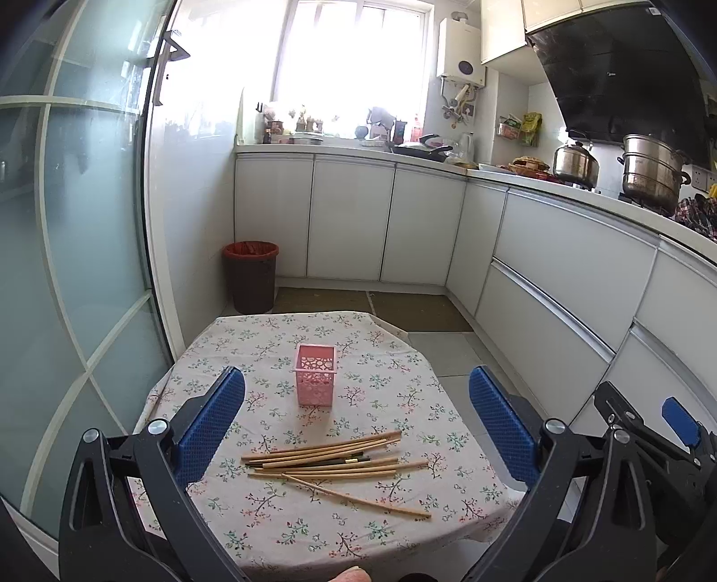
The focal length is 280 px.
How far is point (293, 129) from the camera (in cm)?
158.5
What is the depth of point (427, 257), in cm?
149.8
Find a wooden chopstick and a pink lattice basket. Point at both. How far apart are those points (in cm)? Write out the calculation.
Wooden chopstick: at (317, 488), depth ≈ 33.7 cm
Pink lattice basket: at (314, 360), depth ≈ 51.8 cm
Offset across the image ≈ 16.5 cm
Depth offset = 51.8 − 33.7 = 18.1 cm
Total distance = √(offset across the image² + depth offset²) = √(16.5² + 18.1²) = 24.5 cm
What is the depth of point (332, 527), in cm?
28.3
